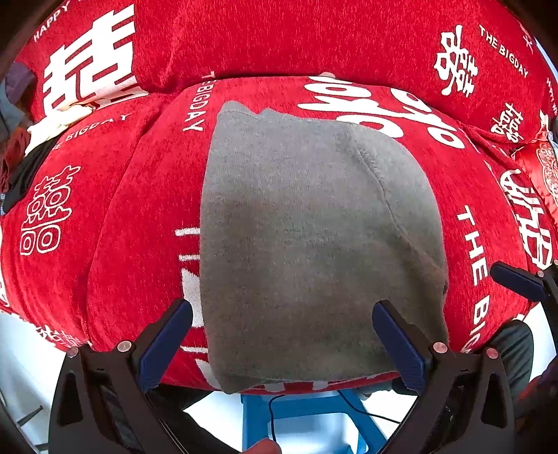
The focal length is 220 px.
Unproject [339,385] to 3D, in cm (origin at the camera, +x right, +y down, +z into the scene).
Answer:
(6.6, 16.4, 19.2)

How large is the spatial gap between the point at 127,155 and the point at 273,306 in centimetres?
33.7

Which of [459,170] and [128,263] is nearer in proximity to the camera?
[128,263]

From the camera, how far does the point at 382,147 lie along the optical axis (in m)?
0.193

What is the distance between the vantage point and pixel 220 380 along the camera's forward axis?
0.129 meters

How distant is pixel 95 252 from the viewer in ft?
0.678

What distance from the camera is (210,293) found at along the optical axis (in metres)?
0.137

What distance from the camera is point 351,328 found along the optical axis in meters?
0.132

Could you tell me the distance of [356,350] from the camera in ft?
0.423

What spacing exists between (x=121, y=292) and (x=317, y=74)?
507 millimetres

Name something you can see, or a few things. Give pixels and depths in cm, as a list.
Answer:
- red cover (146, 217): 20.5 cm
- folded grey garment (314, 244): 15.1 cm

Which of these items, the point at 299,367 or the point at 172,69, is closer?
the point at 299,367

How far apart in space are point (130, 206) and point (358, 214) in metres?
0.251

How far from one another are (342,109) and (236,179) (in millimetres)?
248

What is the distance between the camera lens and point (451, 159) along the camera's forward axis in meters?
0.266

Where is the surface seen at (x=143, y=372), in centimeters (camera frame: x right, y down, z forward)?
(-5.5, 5.4, 6.1)

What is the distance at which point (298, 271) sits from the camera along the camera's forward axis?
143mm
